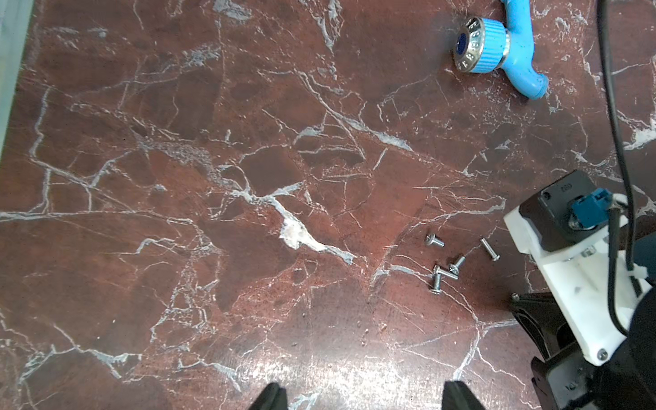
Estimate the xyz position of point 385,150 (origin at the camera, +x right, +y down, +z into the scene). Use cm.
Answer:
(5.2, -4.4, 26.4)

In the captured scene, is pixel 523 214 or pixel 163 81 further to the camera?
pixel 163 81

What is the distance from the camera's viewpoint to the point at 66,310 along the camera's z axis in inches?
9.92

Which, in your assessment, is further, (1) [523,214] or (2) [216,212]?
(2) [216,212]

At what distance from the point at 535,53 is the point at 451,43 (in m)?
0.08

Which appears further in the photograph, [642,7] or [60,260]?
[642,7]

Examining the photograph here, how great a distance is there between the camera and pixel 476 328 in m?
0.25

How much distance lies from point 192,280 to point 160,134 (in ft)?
0.37

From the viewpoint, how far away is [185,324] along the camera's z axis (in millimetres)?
252

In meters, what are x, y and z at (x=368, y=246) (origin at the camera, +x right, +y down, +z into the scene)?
(0.037, 0.034, 0.257)

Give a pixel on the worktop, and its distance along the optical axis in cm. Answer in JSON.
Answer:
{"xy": [214, 188], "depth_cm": 26.0}

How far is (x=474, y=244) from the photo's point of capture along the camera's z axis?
25.8cm

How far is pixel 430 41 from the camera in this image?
27.1cm

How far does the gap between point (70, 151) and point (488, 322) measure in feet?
1.21

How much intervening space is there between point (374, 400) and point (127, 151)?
0.28 metres

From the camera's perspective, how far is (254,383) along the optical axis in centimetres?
24.8

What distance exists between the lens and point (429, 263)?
256 millimetres

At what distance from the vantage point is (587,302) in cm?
14.8
